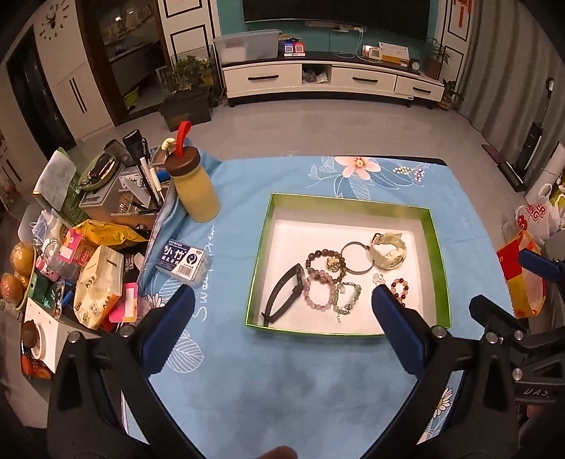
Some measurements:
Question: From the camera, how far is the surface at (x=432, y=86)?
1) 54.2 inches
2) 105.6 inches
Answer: 1

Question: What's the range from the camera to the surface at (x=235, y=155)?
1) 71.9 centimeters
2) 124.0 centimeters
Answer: 2

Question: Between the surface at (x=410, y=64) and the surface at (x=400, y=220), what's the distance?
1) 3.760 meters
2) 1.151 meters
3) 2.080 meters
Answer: 3

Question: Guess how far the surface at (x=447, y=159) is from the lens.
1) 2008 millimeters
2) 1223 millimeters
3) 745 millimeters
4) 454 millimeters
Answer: 2

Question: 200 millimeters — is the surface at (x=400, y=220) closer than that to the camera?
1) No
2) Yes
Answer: 1

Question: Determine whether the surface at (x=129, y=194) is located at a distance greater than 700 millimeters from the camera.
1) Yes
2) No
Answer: 2

